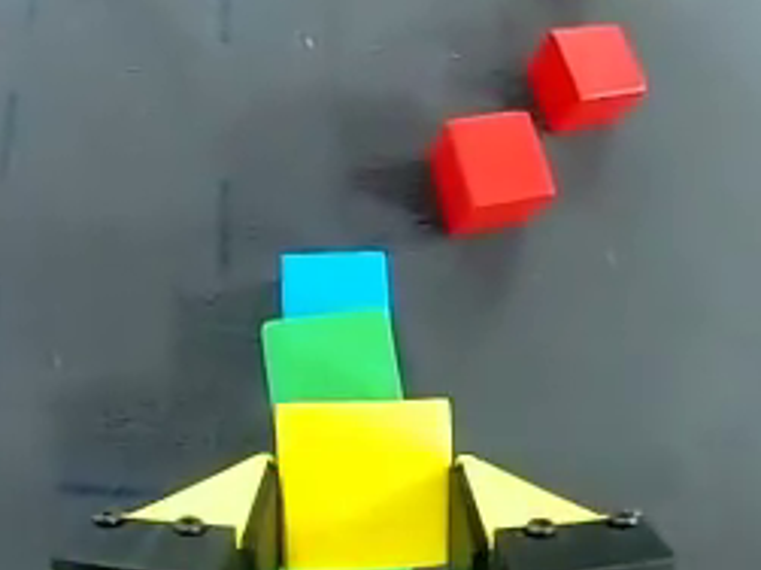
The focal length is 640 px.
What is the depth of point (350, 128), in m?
0.230
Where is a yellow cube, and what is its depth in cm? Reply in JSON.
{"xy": [365, 465], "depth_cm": 10.6}
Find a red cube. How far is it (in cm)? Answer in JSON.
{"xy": [586, 74], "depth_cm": 21.6}
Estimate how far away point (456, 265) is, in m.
0.219
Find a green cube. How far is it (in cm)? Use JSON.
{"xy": [322, 359], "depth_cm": 14.5}
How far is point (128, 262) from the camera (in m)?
0.205
